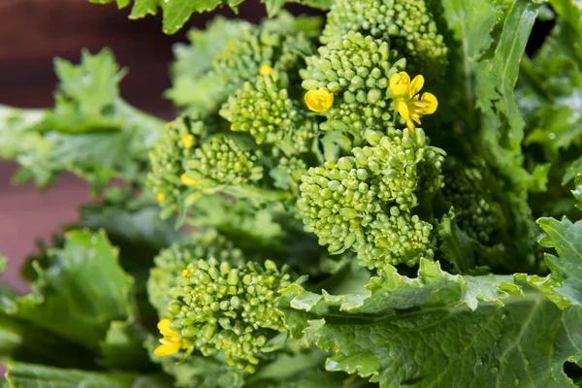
How much jaw opening does the green flower bud cluster near (x=371, y=201) require? Reply in plain English. Answer: A gripper closing on the green flower bud cluster near (x=371, y=201) needs an opening of about 3.9 centimetres.
What length does the yellow flower near (x=411, y=98) have? Reply in plain English. Answer: The length of the yellow flower near (x=411, y=98) is about 1.6 centimetres.
the depth at the yellow flower near (x=411, y=98)? Reply in plain English. Answer: The distance from the camera to the yellow flower near (x=411, y=98) is 26.9 centimetres.
